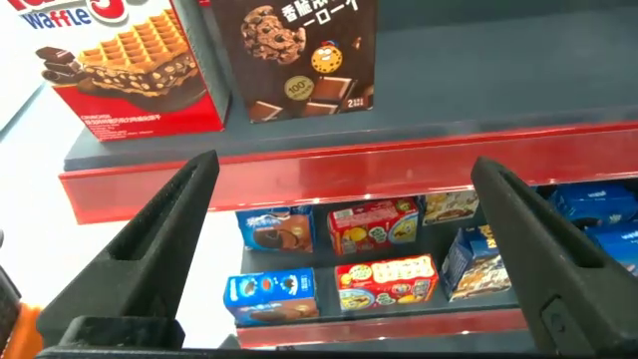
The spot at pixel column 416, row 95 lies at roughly twenty-three centimetres from the camera.
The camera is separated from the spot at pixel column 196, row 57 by nineteen centimetres.
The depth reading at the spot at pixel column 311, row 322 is fifty-one centimetres.
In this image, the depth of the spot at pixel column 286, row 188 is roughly twenty-two centimetres.
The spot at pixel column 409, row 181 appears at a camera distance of twenty-two centimetres.
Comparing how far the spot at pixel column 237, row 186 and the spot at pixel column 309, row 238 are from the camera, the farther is the spot at pixel column 309, row 238.
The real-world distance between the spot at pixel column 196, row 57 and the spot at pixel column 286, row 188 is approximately ten centimetres.
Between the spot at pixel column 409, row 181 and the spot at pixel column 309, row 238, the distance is thirty-five centimetres.
